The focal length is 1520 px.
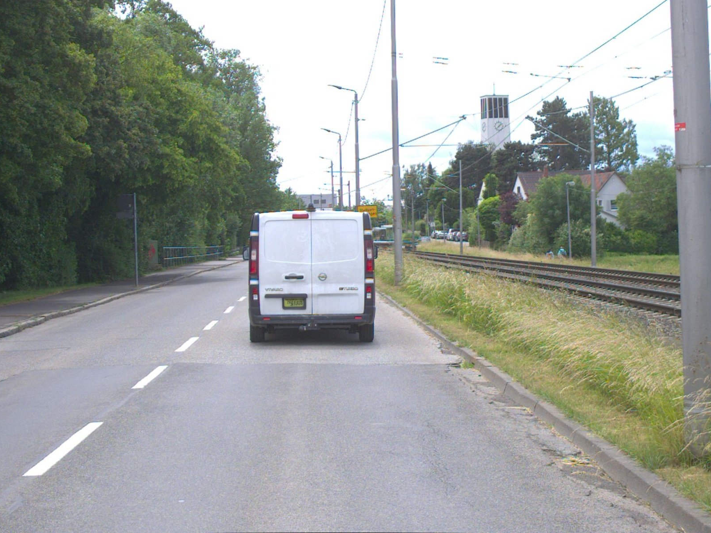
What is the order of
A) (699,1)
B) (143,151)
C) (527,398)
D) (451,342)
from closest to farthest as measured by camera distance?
1. (699,1)
2. (527,398)
3. (451,342)
4. (143,151)

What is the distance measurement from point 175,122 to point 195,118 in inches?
37.3

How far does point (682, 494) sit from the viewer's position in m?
8.76

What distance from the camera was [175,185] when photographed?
60.2 meters

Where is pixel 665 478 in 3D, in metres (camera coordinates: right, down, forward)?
(1.89, 1.28, 9.31)

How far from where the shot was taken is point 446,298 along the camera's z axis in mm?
30677

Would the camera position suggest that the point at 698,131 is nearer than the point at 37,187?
Yes

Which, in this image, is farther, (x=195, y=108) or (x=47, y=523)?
(x=195, y=108)

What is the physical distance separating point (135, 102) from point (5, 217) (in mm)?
8977

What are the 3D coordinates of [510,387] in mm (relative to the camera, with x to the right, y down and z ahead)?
(1620, 1260, 15958)

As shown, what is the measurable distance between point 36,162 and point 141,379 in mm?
25998

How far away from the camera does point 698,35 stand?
9.32 m

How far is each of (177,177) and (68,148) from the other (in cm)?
2159

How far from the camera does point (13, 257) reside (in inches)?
1828

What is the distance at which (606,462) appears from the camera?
10.5m

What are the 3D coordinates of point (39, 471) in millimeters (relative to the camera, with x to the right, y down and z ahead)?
(-2073, 1340, 9964)

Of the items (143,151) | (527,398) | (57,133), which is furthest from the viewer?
(143,151)

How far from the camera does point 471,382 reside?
16544 mm

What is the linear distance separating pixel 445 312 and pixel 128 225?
37.0 metres

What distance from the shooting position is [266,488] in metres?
9.52

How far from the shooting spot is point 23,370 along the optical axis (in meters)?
19.3

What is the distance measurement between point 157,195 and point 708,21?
50707 millimetres

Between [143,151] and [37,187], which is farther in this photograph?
[143,151]
